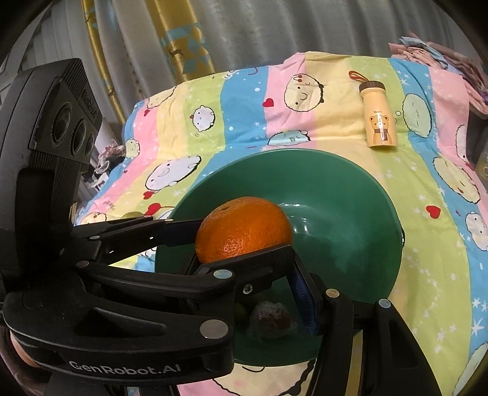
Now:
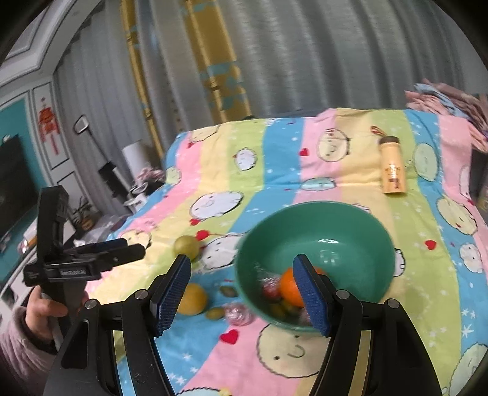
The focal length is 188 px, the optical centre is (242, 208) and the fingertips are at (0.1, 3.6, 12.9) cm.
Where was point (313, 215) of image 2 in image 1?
[278, 168]
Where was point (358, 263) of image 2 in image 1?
[342, 235]
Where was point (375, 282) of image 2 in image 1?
[366, 262]
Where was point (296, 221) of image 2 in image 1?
[257, 177]
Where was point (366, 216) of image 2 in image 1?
[351, 167]
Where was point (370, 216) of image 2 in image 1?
[357, 167]
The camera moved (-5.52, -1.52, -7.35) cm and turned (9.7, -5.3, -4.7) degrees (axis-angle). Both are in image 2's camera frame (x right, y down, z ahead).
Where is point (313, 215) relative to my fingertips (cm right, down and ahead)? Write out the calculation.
In image 1: (278, 168)
Lens distortion: too large to triangulate
Depth: about 29.3 cm
Right of the camera: about 11.6 cm
Down from the camera: about 1.2 cm
From the fingertips = (right, down, depth) - fingertips = (11.6, 1.2, 29.3) - (0.1, 3.6, 12.9) = (11.5, -2.4, 16.4) cm
Between the fingers? no
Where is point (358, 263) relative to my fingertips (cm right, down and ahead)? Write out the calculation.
In image 1: (342, 235)
Lens distortion: too large to triangulate
Depth: about 23.6 cm
Right of the camera: about 17.5 cm
Down from the camera: about 8.4 cm
From the fingertips = (right, down, depth) - fingertips = (17.5, 8.4, 23.6) - (0.1, 3.6, 12.9) = (17.4, 4.8, 10.7) cm
Between the fingers? no
